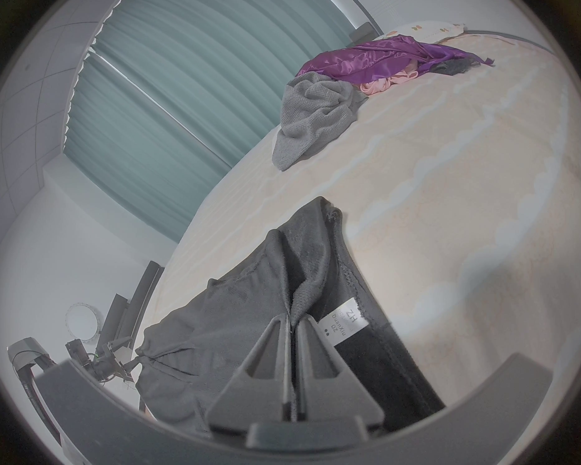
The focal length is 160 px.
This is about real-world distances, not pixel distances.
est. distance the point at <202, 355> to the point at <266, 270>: 13 cm
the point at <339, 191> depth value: 16 cm
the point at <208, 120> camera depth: 118 cm
